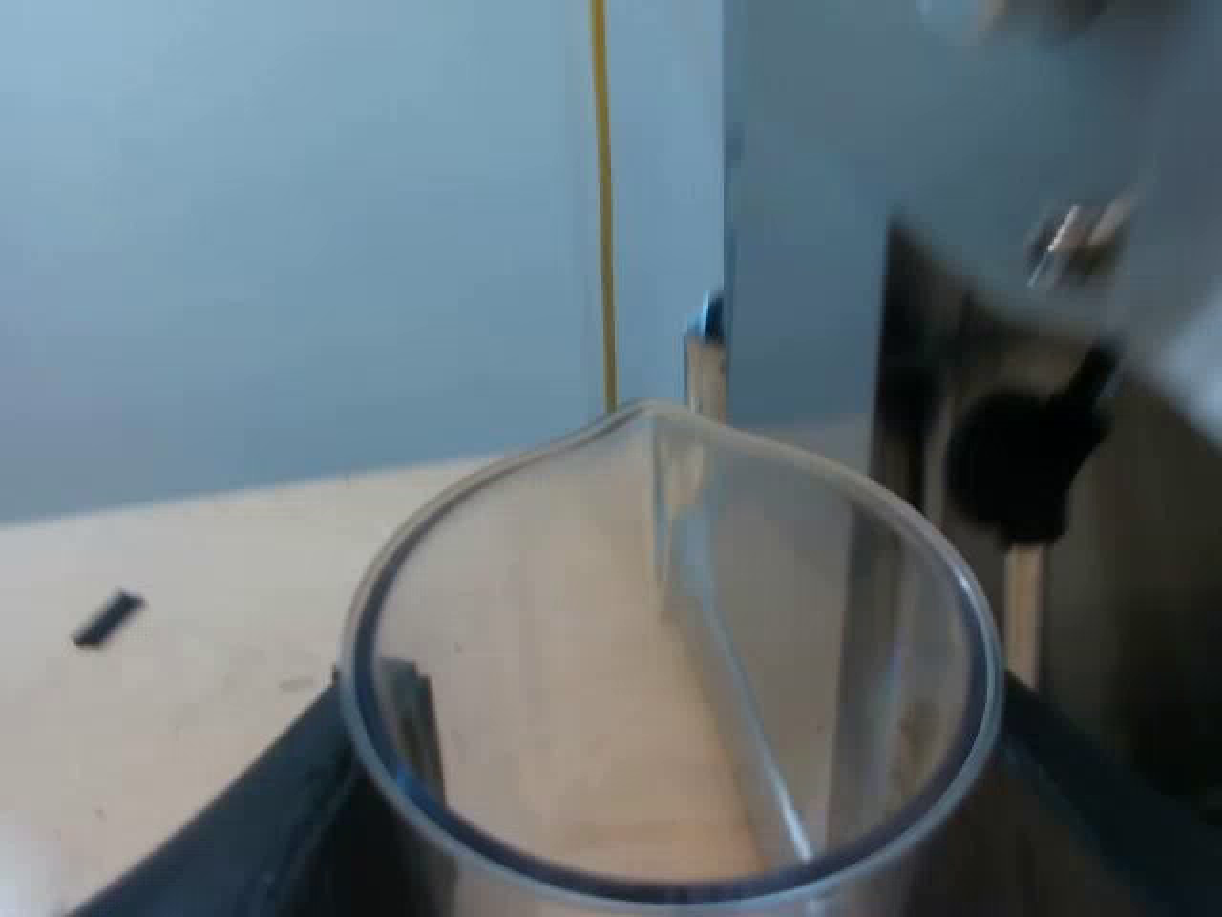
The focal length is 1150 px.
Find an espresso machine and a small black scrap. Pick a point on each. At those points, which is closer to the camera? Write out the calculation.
Espresso machine: pixel (965, 310), depth ≈ 21.0 cm
Small black scrap: pixel (96, 631), depth ≈ 46.7 cm
Depths: 21.0 < 46.7
Closer: espresso machine
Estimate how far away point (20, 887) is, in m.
0.368
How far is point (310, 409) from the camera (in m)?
1.037
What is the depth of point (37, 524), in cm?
53.3
